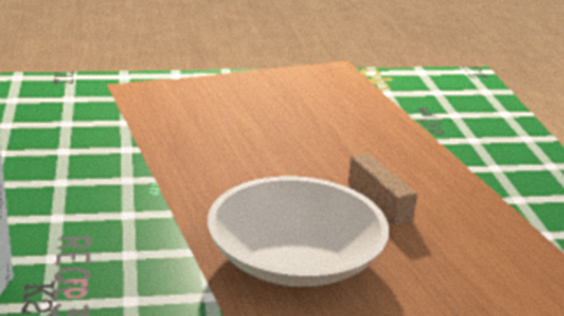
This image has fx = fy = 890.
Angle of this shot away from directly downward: 61°
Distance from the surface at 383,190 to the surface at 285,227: 0.077 m
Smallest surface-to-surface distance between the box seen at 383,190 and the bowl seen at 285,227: 0.026 m
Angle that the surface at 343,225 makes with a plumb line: 50°
